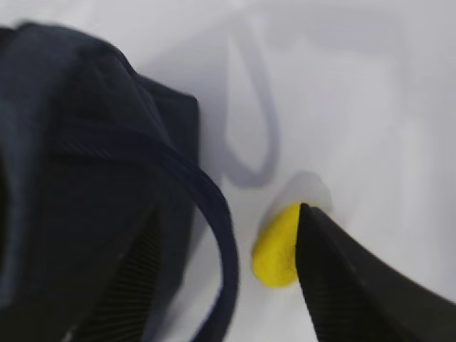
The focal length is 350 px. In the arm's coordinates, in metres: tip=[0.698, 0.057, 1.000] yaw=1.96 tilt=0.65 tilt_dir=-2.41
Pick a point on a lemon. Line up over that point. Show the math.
Lemon: pixel (274, 250)
Where the gripper would land: (274, 224)
Offset right in the image ≈ 0.000 m
Offset up in the image ≈ -0.021 m
Image right, in the arm's axes = (cos(yaw), sin(yaw)) = (cos(1.96), sin(1.96)) = (-0.379, 0.925)
Image up, in the arm's axes = (-sin(yaw), cos(yaw)) = (-0.925, -0.379)
Move = offset right × image right + offset up × image up = 0.000 × (-0.379, 0.925) + (-0.021) × (-0.925, -0.379) = (0.019, 0.008) m
Target = tip + move = (0.698, 0.057) + (0.019, 0.008) = (0.717, 0.065) m
Distance to move = √(0.019² + 0.008²) = 0.021 m
Already lined up (within 0.02 m)? 0.021 ≥ 0.02, so no
